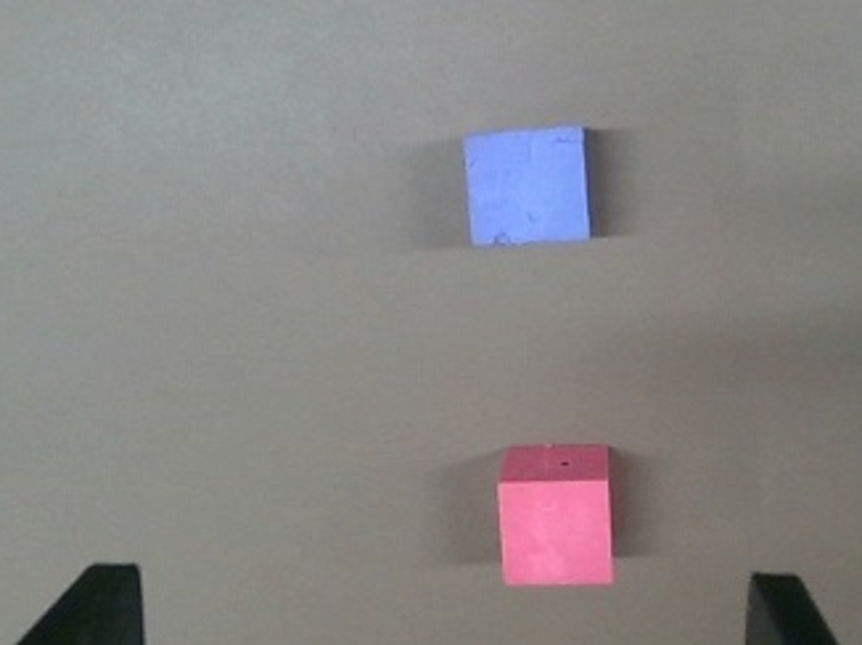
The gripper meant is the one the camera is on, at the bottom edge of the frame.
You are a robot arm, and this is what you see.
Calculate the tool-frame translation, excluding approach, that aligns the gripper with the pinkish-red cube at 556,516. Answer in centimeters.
The gripper should go 3.4 centimeters to the right and 11.9 centimeters down.

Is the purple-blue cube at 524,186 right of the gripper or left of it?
Going by the photo, right.

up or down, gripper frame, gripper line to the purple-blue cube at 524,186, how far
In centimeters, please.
You need 5.9 centimeters up.

